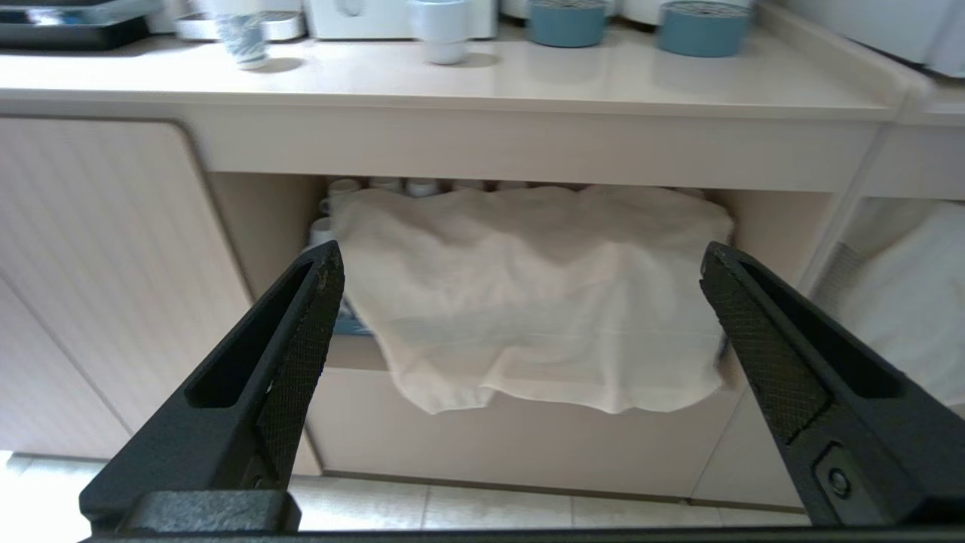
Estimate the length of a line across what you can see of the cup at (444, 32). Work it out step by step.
Real size ~ 7.3 cm
Edges: (412, 32), (469, 32)
Size in the image = 469 - 412 = 57 px
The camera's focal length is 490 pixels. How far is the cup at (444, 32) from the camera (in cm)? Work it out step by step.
Distance from the camera = focal length * real size / size in the image = 490 * 7.3 / 57 = 62.8 cm
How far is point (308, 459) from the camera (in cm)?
106.7
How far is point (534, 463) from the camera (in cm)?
102.4
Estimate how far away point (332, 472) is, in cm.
112.8
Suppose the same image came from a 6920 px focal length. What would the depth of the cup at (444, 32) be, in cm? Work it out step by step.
Distance from the camera = focal length * real size / size in the image = 6920 * 7.3 / 57 = 886.2 cm
